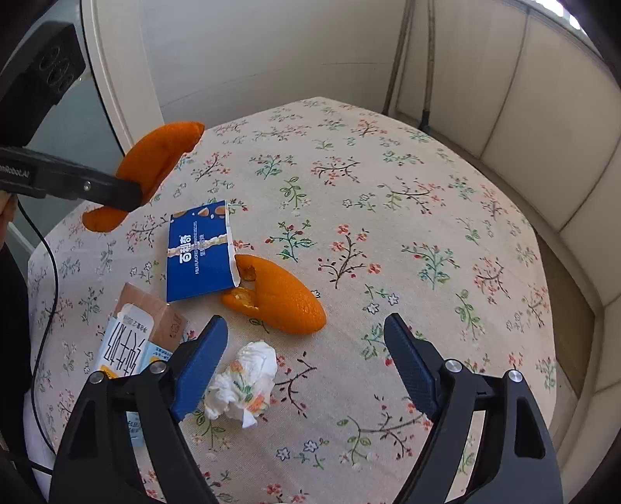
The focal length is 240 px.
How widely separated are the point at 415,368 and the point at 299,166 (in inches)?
9.21

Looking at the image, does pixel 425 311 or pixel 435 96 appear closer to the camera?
pixel 425 311

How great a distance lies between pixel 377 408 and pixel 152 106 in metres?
0.454

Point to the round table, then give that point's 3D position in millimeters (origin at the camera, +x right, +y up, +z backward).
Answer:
(388, 194), at (85, 64, -231)

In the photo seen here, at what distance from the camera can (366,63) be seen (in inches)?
21.62

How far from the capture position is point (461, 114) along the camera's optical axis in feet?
1.924

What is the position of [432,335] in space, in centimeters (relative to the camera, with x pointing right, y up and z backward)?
(9.7, -6.1, -15.9)

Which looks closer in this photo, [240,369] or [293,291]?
[240,369]

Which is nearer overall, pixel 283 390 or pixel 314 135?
pixel 283 390

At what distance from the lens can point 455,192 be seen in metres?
0.236

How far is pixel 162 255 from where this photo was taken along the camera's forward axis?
0.645 ft

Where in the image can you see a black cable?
[56,277]

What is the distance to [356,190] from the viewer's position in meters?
0.233

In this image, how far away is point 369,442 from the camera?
0.119 meters

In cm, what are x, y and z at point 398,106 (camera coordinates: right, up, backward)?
(37.4, 61.1, -78.2)

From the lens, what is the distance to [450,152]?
0.278 m

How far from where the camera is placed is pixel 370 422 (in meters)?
0.127

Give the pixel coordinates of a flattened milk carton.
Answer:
(132, 341)

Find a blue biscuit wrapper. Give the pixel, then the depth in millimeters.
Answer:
[198, 252], 176 millimeters

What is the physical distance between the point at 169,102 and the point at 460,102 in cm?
85.6

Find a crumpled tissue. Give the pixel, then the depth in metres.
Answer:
(245,380), 0.121 metres

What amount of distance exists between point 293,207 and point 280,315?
0.112 m
